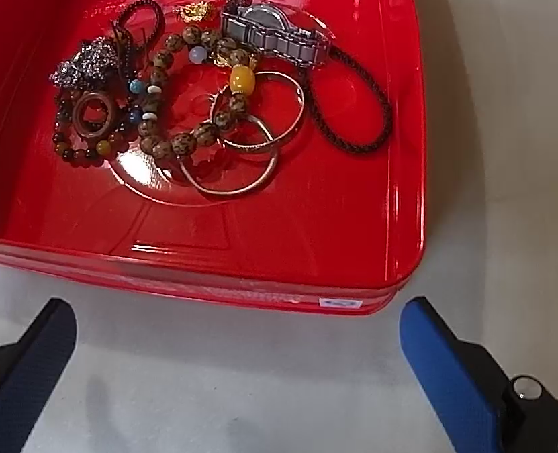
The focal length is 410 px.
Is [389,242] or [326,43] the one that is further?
[326,43]

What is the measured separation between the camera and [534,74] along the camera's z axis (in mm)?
192

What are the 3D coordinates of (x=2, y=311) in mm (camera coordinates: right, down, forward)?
(-151, 50, 188)

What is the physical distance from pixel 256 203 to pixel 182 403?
9.7 centimetres

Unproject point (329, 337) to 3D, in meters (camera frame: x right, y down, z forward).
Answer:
(0.021, 0.046, 0.168)

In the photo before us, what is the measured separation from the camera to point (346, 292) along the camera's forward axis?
116 millimetres

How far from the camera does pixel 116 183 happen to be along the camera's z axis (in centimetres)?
20.1

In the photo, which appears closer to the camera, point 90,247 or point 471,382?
point 471,382

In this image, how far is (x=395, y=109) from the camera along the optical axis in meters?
0.187

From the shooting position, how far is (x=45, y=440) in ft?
0.539

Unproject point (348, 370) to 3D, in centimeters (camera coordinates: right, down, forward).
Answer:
(3.0, 6.0, 16.3)

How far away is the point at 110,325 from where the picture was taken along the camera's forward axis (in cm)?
17.9

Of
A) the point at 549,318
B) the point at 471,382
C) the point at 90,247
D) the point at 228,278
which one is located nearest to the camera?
the point at 471,382

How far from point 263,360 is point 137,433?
6.8 centimetres

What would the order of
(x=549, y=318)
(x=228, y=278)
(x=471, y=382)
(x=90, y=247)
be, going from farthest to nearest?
(x=90, y=247) → (x=549, y=318) → (x=228, y=278) → (x=471, y=382)

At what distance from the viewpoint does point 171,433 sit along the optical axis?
16.2 centimetres

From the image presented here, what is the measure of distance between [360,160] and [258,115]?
2.21 inches

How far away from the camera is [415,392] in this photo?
0.156 meters

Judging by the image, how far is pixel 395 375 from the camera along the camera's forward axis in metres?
0.160

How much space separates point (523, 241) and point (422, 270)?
0.053 metres

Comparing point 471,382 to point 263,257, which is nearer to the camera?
point 471,382

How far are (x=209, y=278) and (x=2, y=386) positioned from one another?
66mm

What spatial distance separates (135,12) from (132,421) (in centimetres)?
24.8
